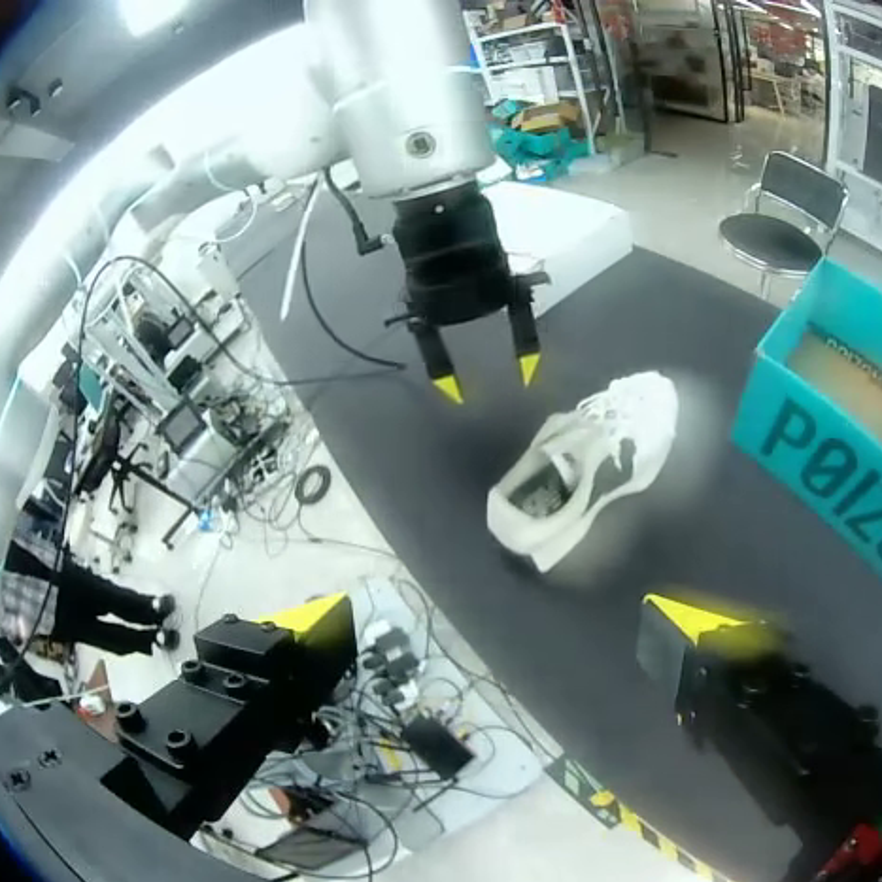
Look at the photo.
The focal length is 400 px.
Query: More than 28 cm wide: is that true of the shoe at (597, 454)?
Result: no
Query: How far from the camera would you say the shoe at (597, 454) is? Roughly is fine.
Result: The shoe at (597, 454) sits about 41 cm away.
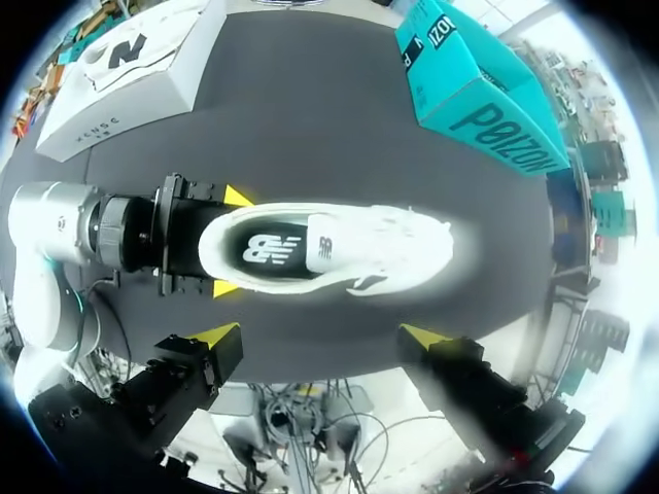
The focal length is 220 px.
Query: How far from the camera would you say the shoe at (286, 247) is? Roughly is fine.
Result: The shoe at (286, 247) sits about 23 cm away.
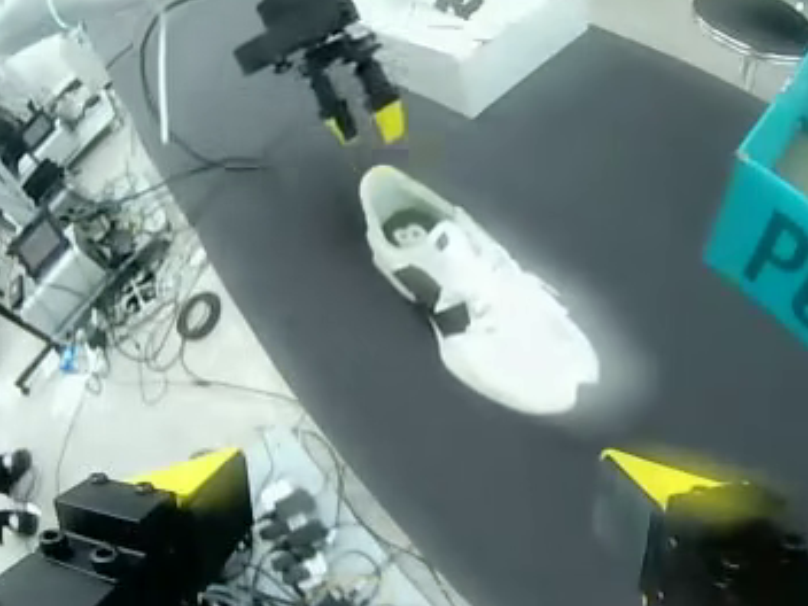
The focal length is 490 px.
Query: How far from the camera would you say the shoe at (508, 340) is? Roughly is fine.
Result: The shoe at (508, 340) sits about 40 cm away.
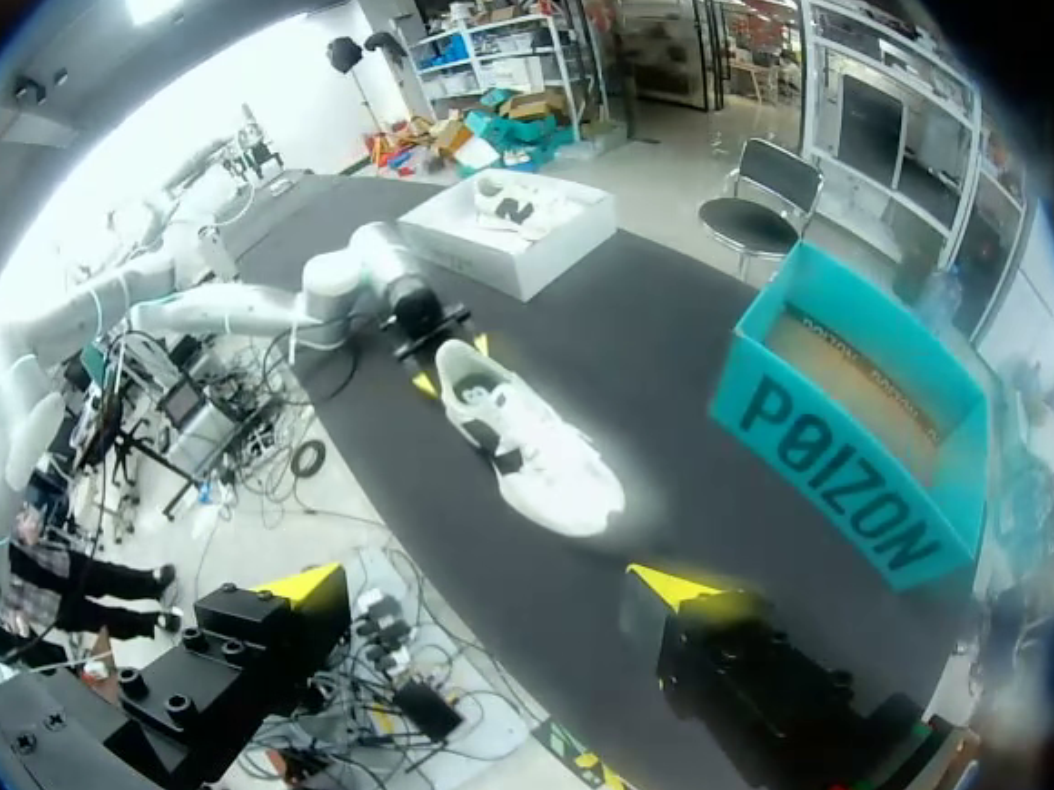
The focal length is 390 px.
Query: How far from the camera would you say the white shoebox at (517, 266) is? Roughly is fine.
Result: The white shoebox at (517, 266) sits about 58 cm away.
